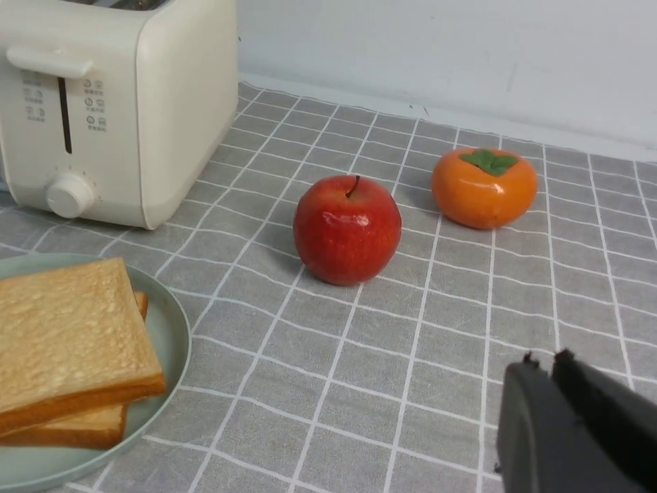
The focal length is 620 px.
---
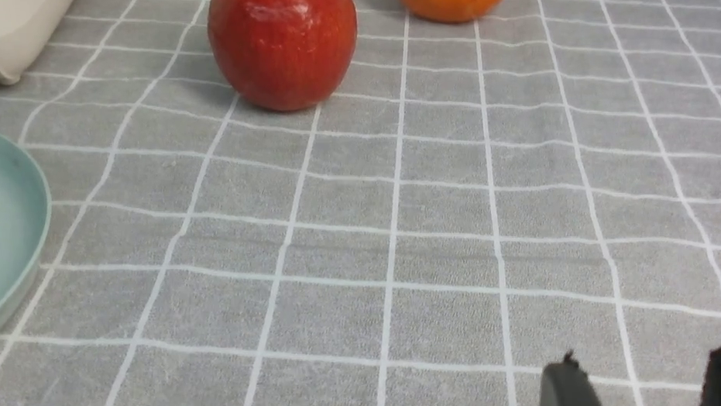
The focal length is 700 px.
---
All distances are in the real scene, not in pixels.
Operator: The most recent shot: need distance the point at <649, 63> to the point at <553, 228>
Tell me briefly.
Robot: Roughly 19.8 centimeters in a straight line.
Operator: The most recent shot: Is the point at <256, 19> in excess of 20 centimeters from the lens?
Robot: Yes
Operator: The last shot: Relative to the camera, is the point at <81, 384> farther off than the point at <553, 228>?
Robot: No
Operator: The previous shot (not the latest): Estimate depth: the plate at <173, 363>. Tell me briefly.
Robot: Looks like 38.7 centimeters.
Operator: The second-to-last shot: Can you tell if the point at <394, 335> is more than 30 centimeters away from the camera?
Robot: Yes
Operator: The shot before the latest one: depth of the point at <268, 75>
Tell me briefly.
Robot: Estimated at 79.1 centimeters.
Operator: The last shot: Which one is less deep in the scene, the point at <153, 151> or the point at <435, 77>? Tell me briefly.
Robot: Should be the point at <153, 151>.
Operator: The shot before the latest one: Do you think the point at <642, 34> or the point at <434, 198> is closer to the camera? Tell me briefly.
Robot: The point at <434, 198>, I think.
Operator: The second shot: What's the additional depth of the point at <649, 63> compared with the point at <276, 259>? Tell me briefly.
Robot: About 15.8 centimeters.
